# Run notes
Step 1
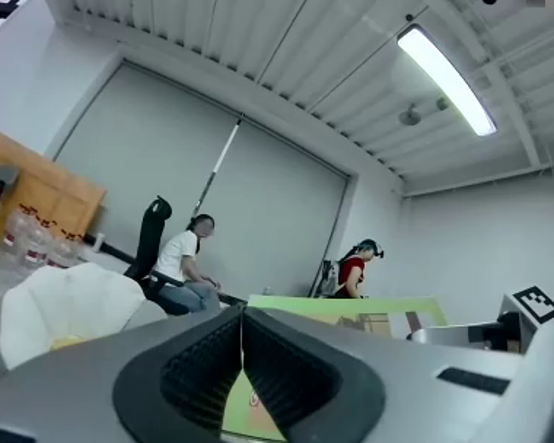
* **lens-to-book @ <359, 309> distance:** 25 cm.
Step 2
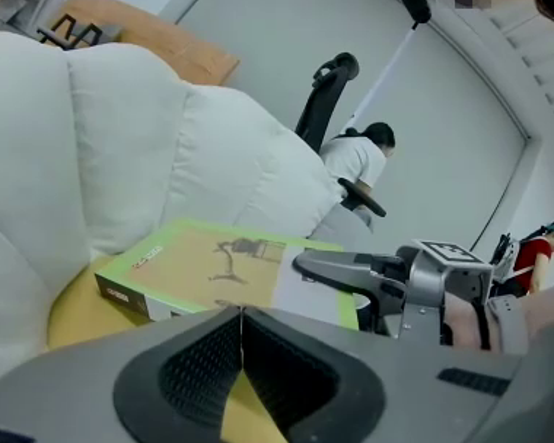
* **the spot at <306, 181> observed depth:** 48 cm.
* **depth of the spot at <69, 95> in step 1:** 143 cm.
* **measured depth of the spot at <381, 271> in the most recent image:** 20 cm.
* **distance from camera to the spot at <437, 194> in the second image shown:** 166 cm.
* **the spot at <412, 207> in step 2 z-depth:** 167 cm.
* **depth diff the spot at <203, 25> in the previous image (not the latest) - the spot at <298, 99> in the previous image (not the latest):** -76 cm.
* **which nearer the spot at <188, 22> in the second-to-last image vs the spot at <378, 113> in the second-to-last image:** The spot at <188, 22> in the second-to-last image.
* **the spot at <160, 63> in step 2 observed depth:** 28 cm.
